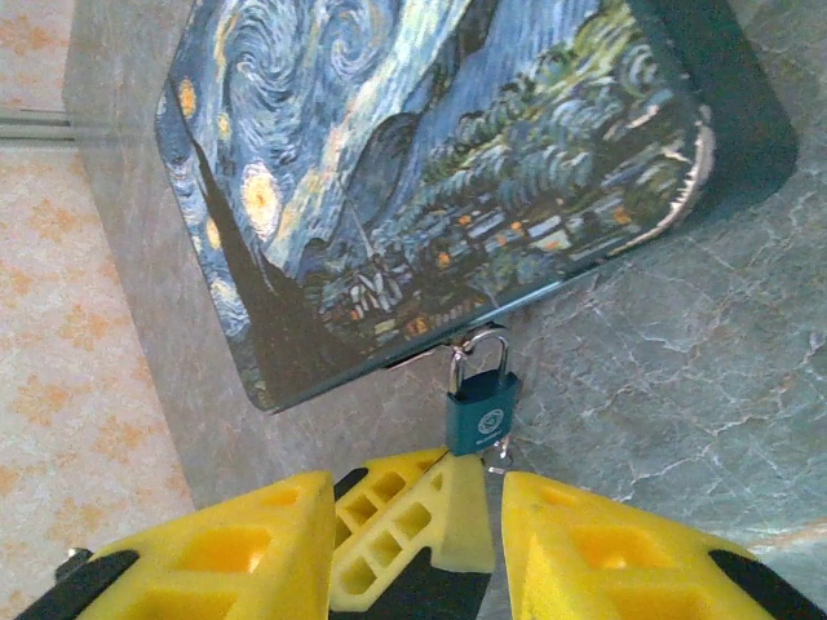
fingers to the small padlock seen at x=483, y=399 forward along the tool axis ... 6.2 cm
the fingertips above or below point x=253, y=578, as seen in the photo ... above
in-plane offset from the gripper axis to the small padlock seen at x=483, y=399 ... 2.0 cm to the right / 2.4 cm down
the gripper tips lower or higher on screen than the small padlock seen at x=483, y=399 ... lower
